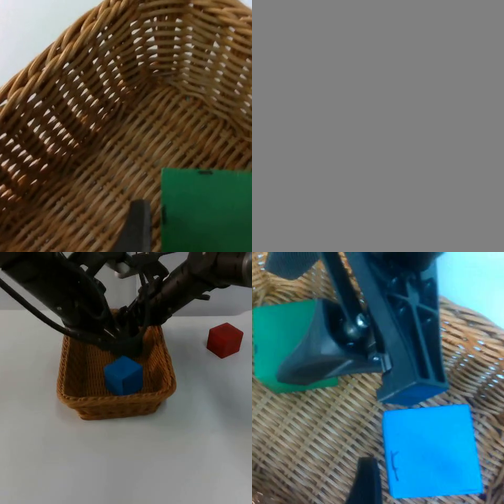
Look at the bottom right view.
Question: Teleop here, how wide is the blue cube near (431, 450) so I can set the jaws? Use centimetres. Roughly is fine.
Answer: The blue cube near (431, 450): about 5 centimetres.

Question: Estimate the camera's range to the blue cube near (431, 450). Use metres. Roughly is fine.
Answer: It's about 0.19 metres away.

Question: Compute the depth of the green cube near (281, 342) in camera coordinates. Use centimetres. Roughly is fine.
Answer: Roughly 22 centimetres from the viewpoint.

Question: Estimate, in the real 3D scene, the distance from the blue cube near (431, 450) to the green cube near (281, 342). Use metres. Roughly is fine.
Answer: Looks like 0.11 metres.

